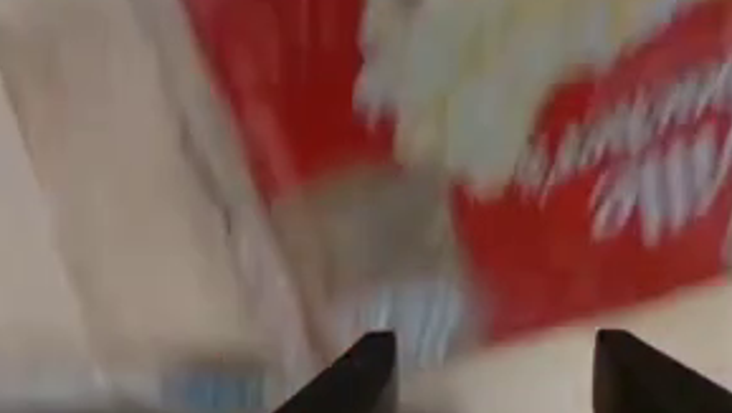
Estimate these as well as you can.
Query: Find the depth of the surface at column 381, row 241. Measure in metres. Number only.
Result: 0.129
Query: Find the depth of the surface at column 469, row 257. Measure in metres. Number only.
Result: 0.130
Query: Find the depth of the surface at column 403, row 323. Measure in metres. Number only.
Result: 0.137
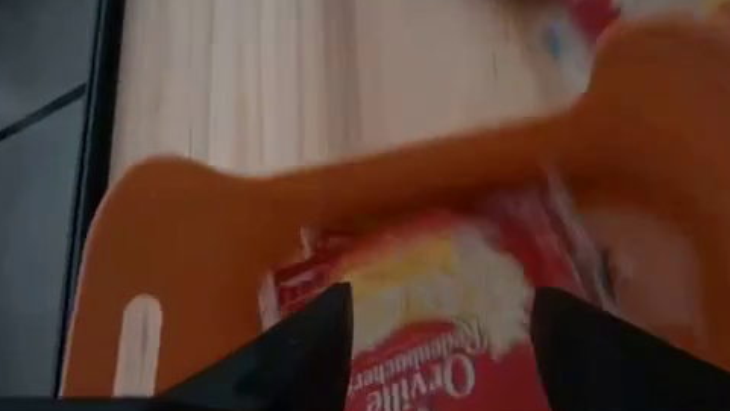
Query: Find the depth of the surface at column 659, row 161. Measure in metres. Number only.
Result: 0.183
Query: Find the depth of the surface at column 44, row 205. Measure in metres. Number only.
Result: 2.337
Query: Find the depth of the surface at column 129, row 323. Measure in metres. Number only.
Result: 0.246
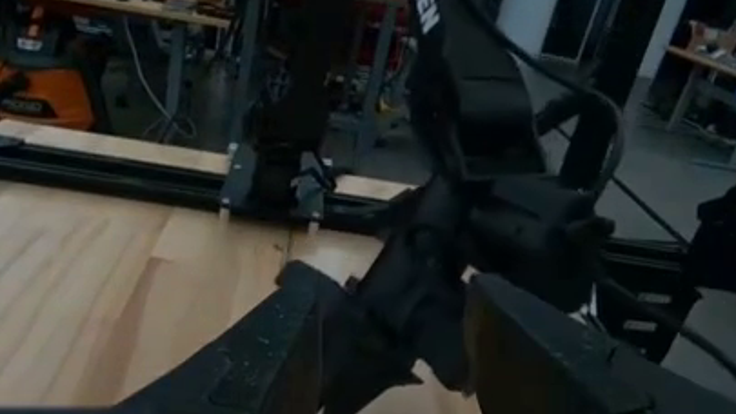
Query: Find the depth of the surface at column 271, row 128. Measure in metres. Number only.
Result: 0.649
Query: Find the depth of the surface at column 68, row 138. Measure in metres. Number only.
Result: 0.799
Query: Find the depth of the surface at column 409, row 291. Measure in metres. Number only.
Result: 0.375
